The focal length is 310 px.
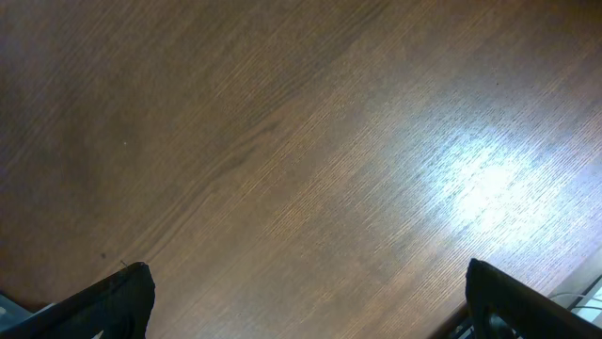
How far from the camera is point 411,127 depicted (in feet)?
1.091

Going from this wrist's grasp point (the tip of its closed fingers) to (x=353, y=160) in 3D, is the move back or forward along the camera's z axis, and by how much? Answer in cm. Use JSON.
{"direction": "forward", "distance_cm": 24.1}

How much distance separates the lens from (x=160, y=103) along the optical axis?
0.321 metres

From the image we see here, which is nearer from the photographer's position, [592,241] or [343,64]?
[343,64]

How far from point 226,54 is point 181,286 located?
26.4cm

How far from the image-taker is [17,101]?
0.317m

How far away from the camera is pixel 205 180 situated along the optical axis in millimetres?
334

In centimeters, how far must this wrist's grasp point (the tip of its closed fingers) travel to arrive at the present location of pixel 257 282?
28.0

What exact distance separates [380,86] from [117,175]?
0.987ft

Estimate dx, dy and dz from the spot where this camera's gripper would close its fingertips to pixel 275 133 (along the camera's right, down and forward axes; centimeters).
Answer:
(-2.5, -7.3, 23.5)

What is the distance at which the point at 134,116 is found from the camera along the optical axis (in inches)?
12.69

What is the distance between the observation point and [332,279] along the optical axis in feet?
1.165

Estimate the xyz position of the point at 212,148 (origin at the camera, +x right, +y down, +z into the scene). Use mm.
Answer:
(-93, -22, 329)

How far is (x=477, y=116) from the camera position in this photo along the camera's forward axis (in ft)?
1.092

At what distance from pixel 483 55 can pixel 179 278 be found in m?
0.417

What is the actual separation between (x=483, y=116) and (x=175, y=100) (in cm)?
33.4

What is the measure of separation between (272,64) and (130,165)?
188mm

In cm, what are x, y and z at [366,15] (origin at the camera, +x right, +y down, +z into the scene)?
(7.1, -15.8, 31.5)

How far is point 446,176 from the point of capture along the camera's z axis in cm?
34.2

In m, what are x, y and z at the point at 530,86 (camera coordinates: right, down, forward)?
(0.254, -0.090, 0.330)

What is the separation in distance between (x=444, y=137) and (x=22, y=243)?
1.590ft

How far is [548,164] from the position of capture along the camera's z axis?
13.49 inches

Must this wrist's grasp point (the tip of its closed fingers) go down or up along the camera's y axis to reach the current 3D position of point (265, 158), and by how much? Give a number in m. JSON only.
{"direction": "up", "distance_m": 0.045}

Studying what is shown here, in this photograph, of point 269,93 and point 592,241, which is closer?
point 269,93
